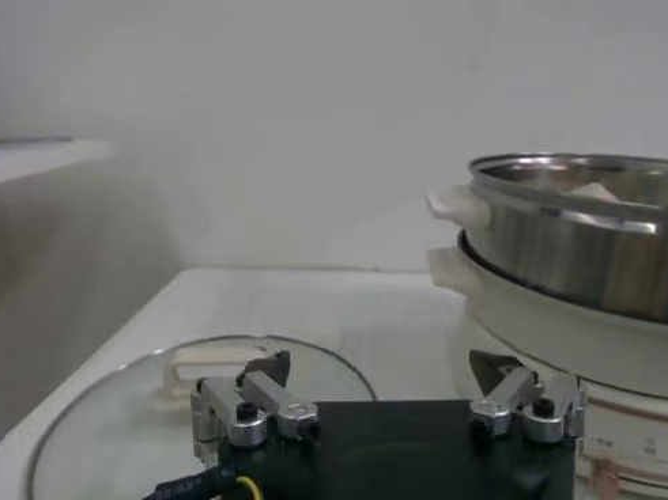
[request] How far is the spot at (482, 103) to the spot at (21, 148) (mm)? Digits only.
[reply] 607
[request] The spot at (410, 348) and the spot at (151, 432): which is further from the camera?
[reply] spot at (410, 348)
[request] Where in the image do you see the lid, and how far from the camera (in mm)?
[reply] (123, 423), 408 millimeters
